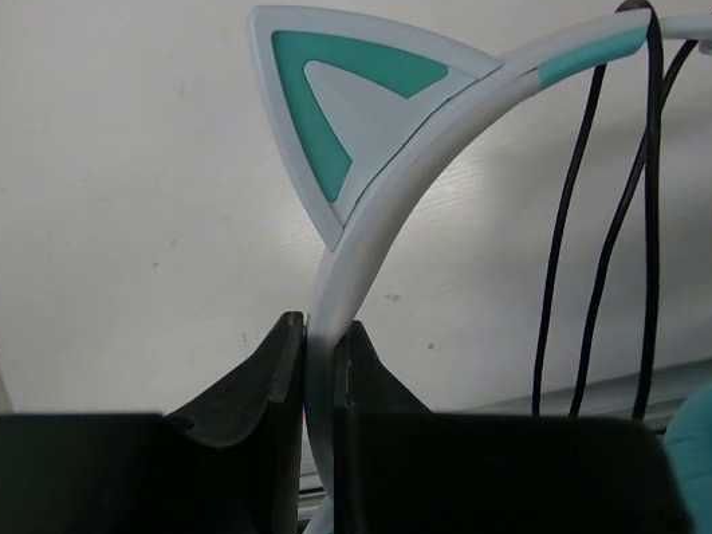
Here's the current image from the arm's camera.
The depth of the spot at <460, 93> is 0.108 meters.
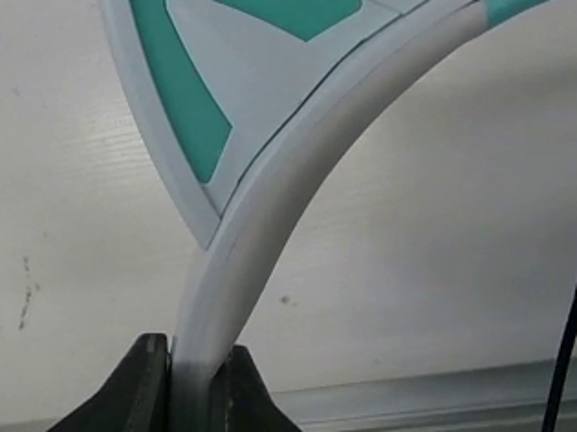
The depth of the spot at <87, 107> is 0.349 meters.
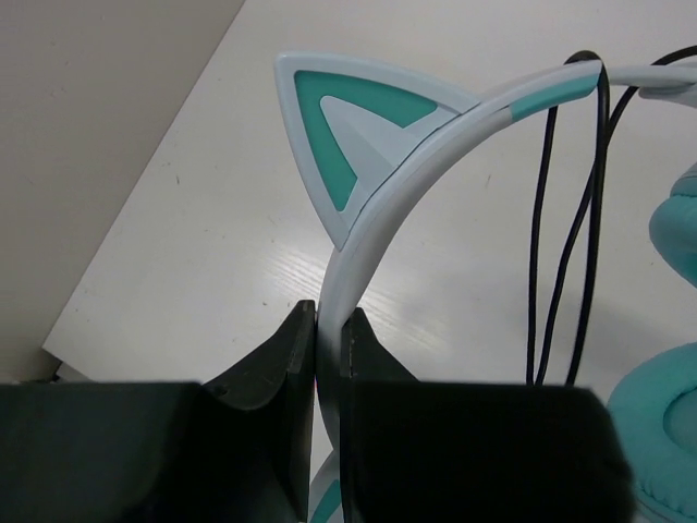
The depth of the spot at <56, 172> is 0.410 meters.
